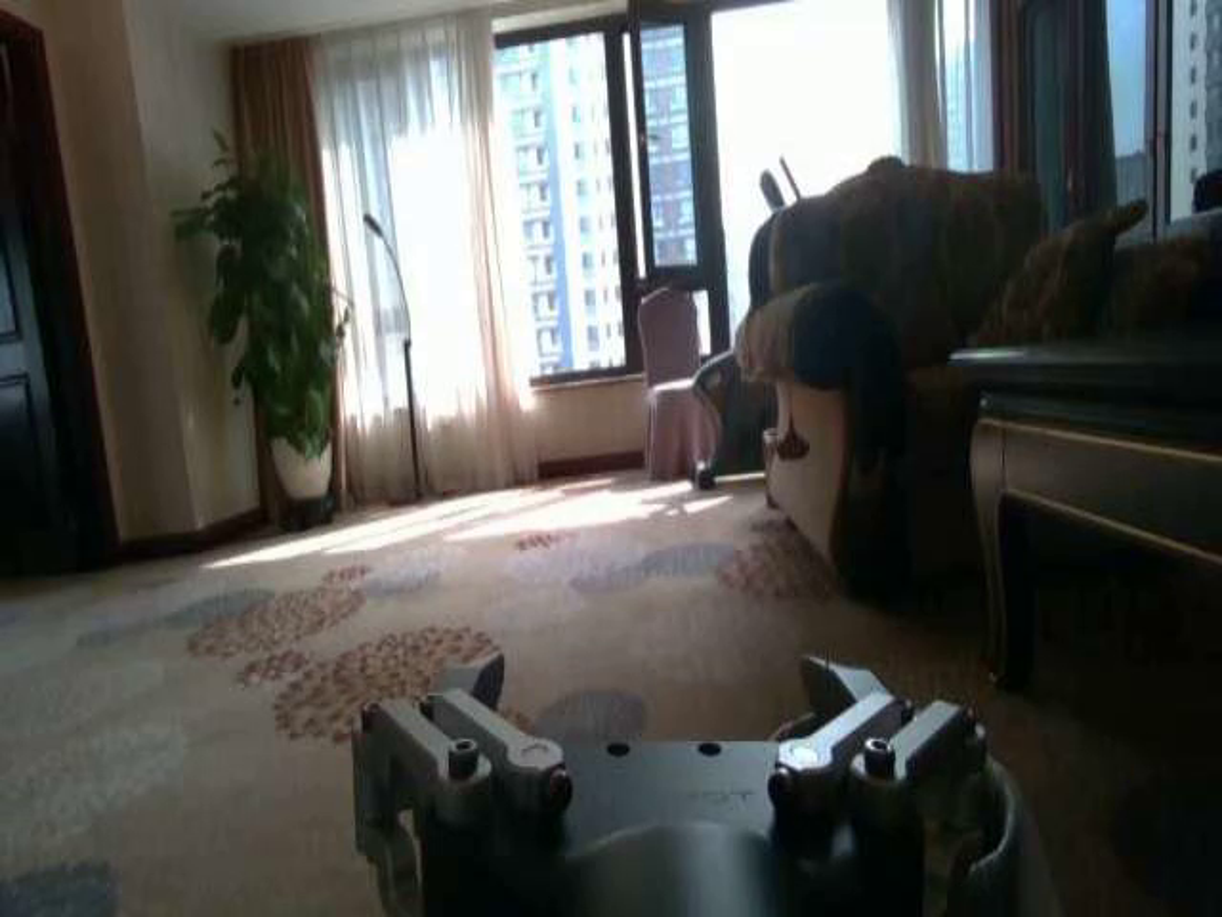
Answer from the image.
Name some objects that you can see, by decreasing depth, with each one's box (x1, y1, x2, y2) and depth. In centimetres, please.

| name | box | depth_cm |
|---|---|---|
| sheer white curtain | [317, 15, 537, 501] | 414.8 |
| brown curtain | [231, 38, 348, 522] | 401.4 |
| sheer white curtain | [888, 0, 995, 170] | 395.6 |
| pink chair | [638, 288, 720, 480] | 378.7 |
| brown curtain | [991, 0, 1023, 172] | 374.9 |
| brown curtain | [1077, 0, 1117, 214] | 354.8 |
| green potted plant | [174, 134, 348, 501] | 343.8 |
| dark wooden door | [0, 44, 73, 571] | 329.3 |
| upholstered sofa | [735, 160, 1043, 592] | 227.1 |
| patterned cushion | [974, 201, 1148, 346] | 180.7 |
| dark wooden table | [951, 331, 1222, 688] | 89.8 |

